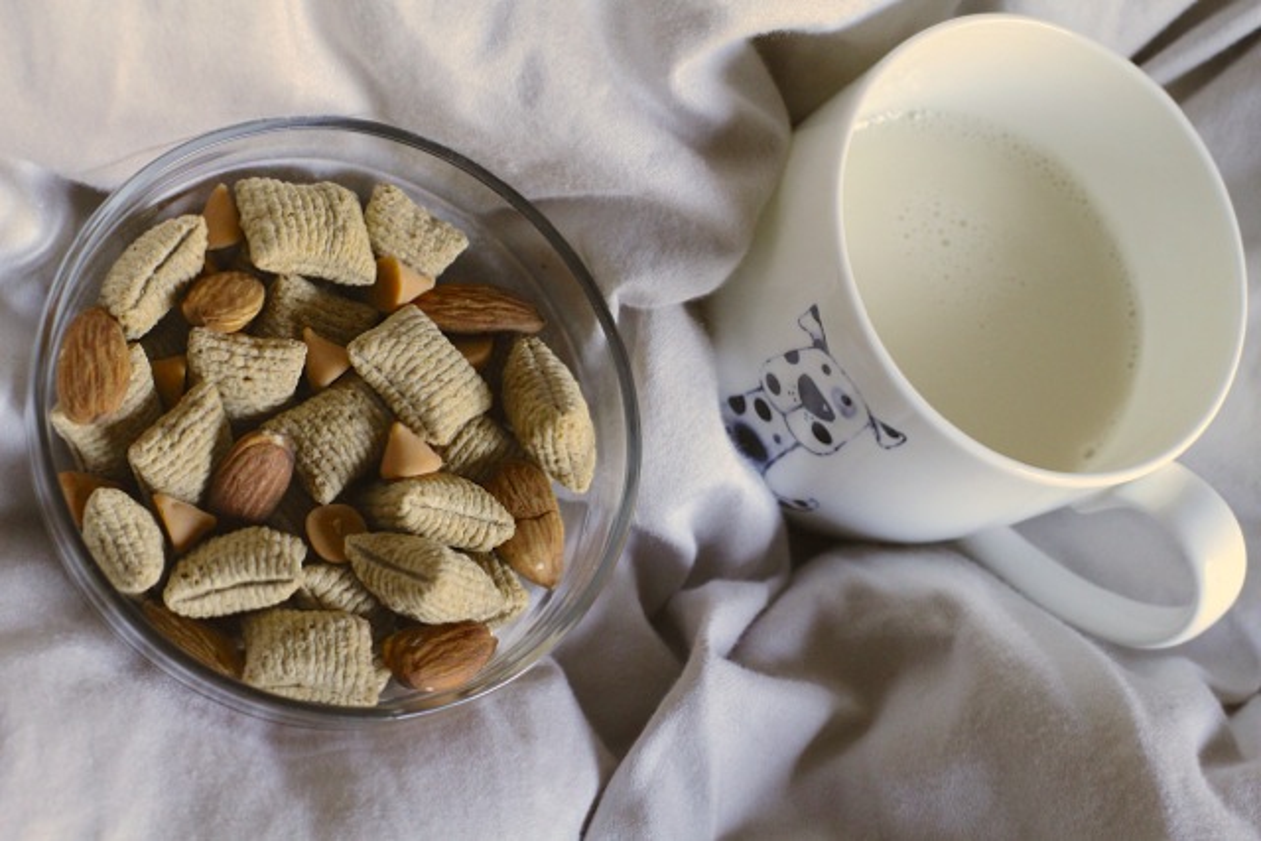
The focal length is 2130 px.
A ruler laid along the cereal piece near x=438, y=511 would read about 2.8 centimetres.
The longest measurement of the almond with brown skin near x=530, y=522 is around 2.5 centimetres.
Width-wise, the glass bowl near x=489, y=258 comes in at 12.0 centimetres.
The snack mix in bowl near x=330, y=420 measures 10.8 centimetres across.
